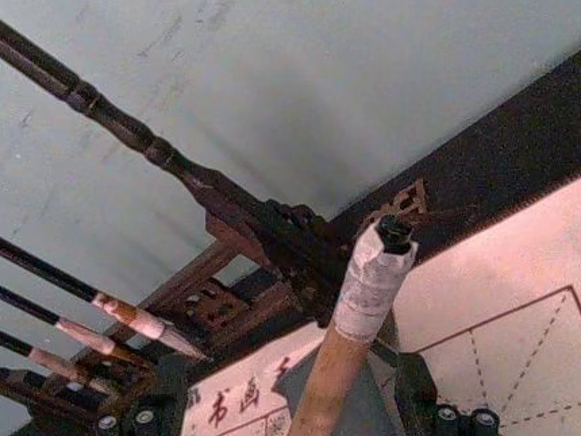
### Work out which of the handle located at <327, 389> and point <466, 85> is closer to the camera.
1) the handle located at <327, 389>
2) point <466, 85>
1

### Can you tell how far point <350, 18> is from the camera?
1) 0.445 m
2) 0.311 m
2

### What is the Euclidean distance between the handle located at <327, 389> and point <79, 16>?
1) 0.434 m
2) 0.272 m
2

